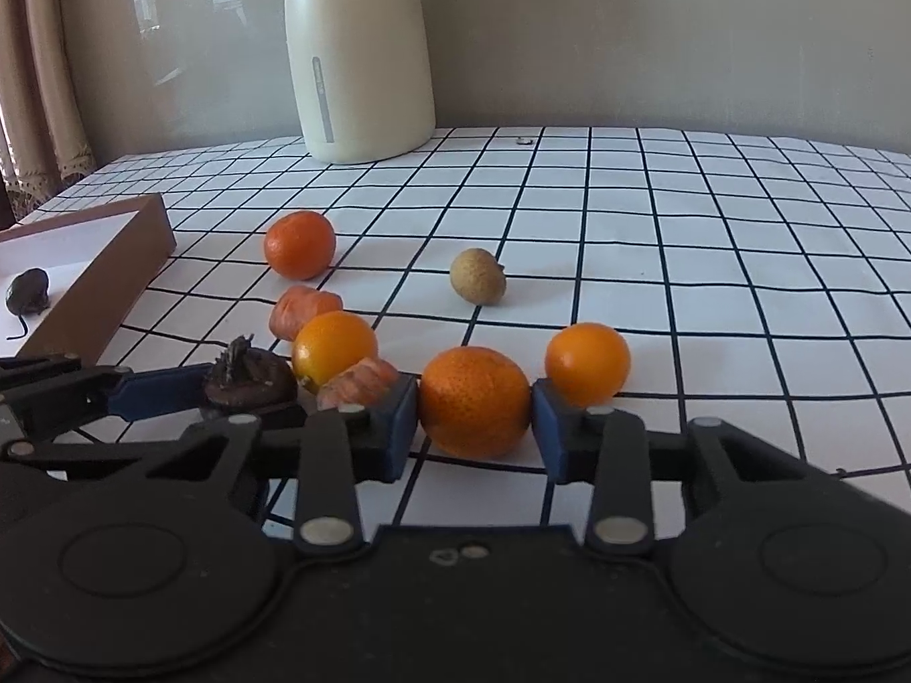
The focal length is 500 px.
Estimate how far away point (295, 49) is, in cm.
41.0
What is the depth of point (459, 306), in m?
0.254
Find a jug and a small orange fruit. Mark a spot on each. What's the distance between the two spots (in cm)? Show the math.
Jug: pixel (355, 23), depth ≈ 38.5 cm
Small orange fruit: pixel (586, 361), depth ≈ 17.6 cm
Difference across the image ≈ 28.6 cm
Depth difference = 38.5 − 17.6 = 20.9 cm
Straight-line distance = √(difference across the image² + depth difference²) = √(28.6² + 20.9²) = 35.4 cm
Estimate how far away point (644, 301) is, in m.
0.243
